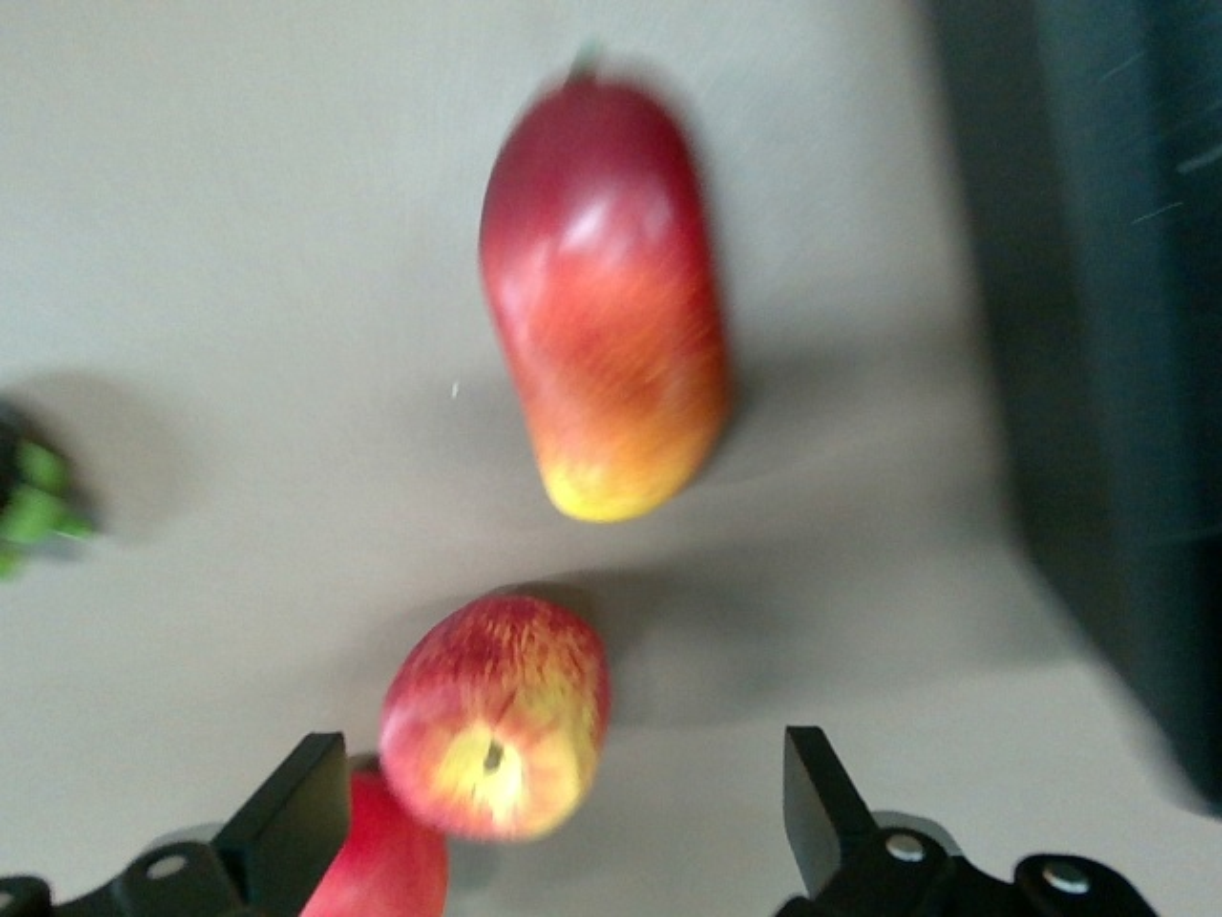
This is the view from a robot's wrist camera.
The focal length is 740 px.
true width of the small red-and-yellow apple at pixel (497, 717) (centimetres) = 7.0
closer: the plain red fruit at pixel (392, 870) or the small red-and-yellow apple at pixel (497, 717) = small red-and-yellow apple
